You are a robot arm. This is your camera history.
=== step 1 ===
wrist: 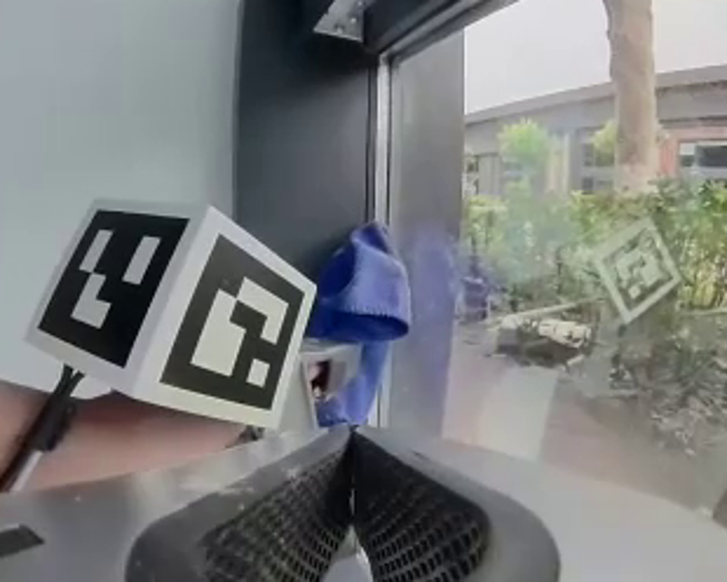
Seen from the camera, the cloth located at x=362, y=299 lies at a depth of ten inches.
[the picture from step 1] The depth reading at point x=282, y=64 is ten inches.
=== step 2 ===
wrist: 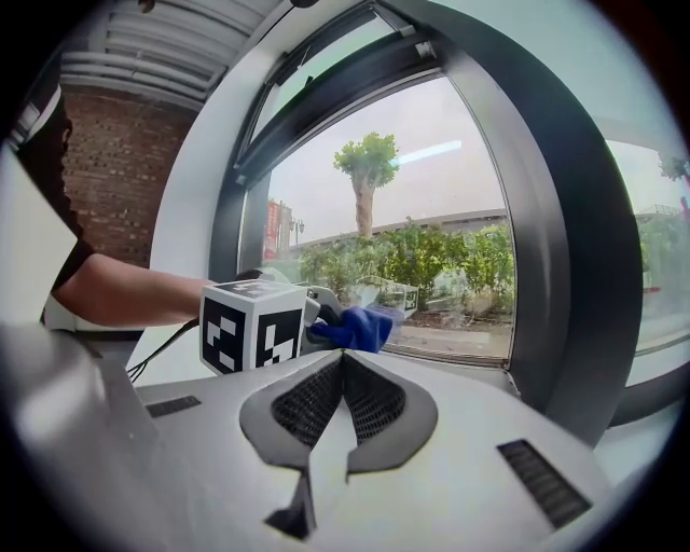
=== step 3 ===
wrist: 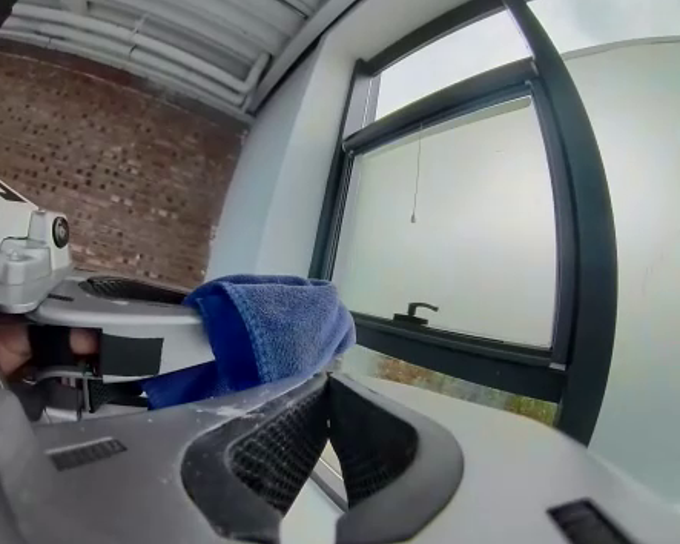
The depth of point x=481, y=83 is nineteen inches.
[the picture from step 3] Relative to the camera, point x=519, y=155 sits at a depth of eighteen inches.
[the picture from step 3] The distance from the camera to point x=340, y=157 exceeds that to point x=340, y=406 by thirty-two inches.
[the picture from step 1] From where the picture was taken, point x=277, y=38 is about nine inches away.
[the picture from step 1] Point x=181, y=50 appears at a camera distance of nine inches.
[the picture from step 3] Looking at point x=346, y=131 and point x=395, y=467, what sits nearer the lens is point x=395, y=467.
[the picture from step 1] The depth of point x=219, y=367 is four inches.
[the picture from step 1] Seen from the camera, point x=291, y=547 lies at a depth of three inches.
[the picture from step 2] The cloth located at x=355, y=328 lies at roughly eight inches from the camera.
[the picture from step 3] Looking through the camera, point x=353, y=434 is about three inches away.
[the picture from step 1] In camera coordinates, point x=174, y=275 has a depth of four inches.
